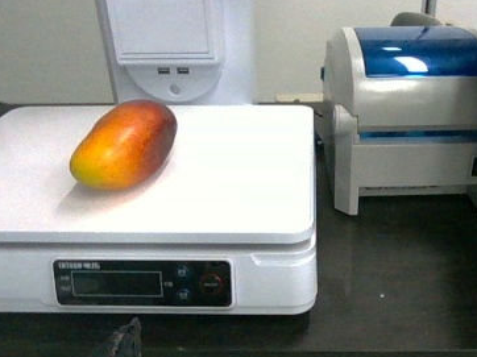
nearest to tool tip (the mango vs the grey-and-blue label printer): the mango
